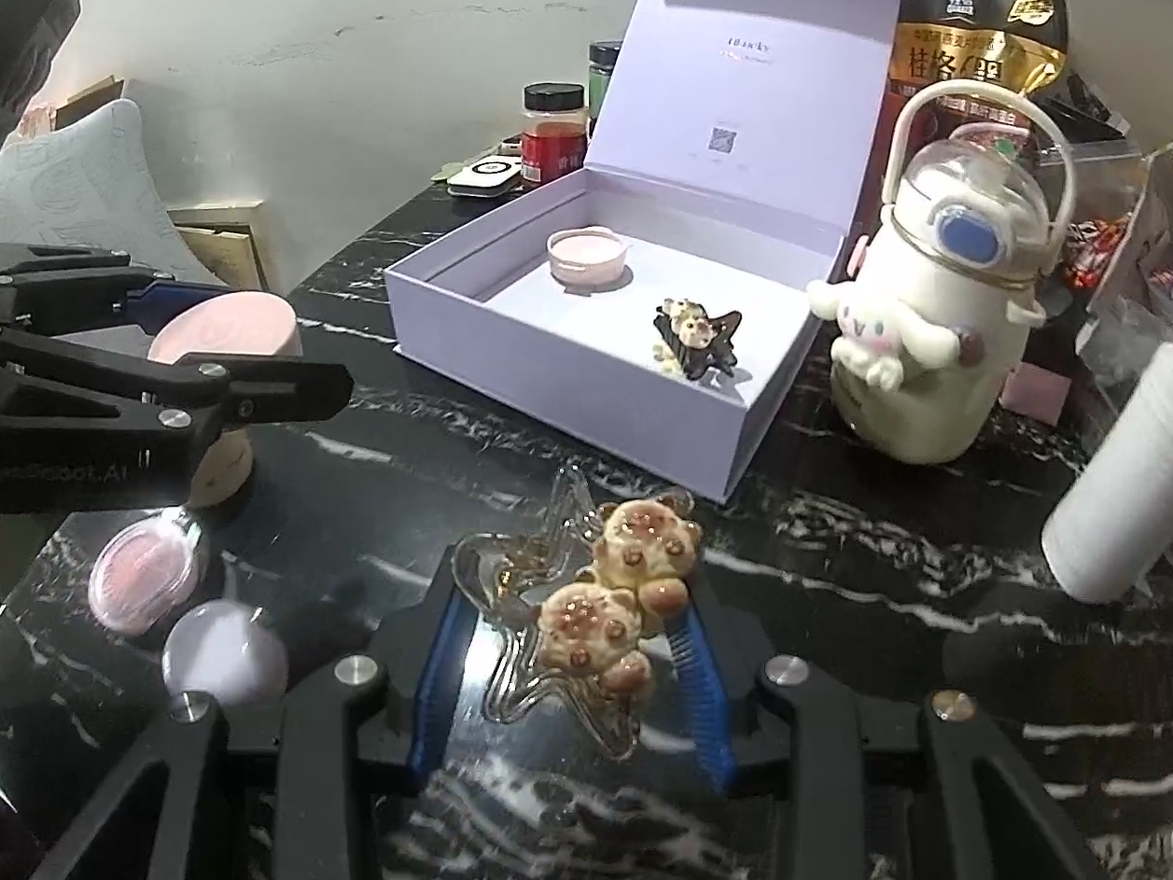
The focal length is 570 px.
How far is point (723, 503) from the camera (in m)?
0.265
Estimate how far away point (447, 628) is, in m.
0.092
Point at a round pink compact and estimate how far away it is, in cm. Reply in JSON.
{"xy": [580, 255], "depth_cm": 41.3}
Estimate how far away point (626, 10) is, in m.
0.520
